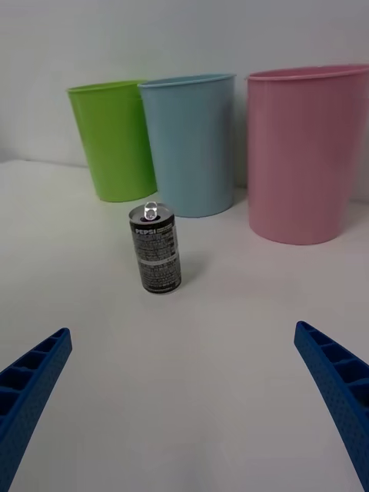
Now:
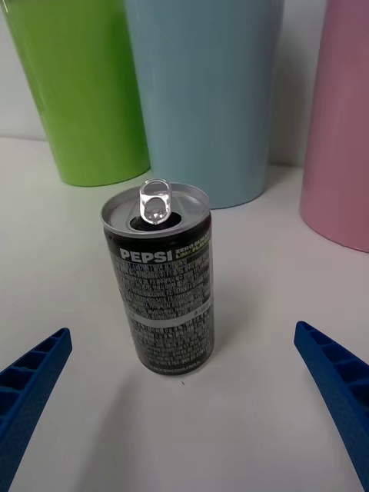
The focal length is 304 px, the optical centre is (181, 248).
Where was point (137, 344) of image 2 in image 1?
[142, 278]
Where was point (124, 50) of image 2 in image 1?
[142, 116]
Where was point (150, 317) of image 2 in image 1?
[147, 259]
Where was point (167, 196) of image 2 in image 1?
[155, 208]
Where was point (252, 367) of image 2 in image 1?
[197, 291]
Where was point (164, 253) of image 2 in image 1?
[152, 230]
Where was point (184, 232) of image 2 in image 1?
[160, 222]
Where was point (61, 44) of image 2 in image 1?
[103, 116]
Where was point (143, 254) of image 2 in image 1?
[144, 231]
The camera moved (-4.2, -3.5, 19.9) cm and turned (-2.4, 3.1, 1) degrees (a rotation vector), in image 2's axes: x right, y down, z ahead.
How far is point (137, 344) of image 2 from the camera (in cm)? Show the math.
Match in image 1: (142, 278)
Lens distortion: small
Without the rotation = (142, 278) rotated by (2.4, -3.1, -1) degrees = (126, 266)
Shift in y = 266 − 344 = -78 px
Pixels from centre = 266 − 248 = 18 px
Depth = (focal length × move down − pixels from centre × move ahead) / shift = (304 × (-3.5) − 18 × 19.9) / (-78) = (-1064 − 358.2) / (-78) = -1422.2 / (-78) = 18.2 cm
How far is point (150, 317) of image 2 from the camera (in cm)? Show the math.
Match in image 1: (147, 259)
Lens distortion: small
Without the rotation = (147, 259) rotated by (2.4, -3.1, -1) degrees = (130, 247)
Shift in y = 247 − 317 = -70 px
Pixels from centre = 247 − 248 = -1 px
Depth = (focal length × move down − pixels from centre × move ahead) / shift = (304 × (-3.5) − (-1) × 19.9) / (-70) = (-1064 − (-19.9)) / (-70) = -1044.1 / (-70) = 14.9 cm
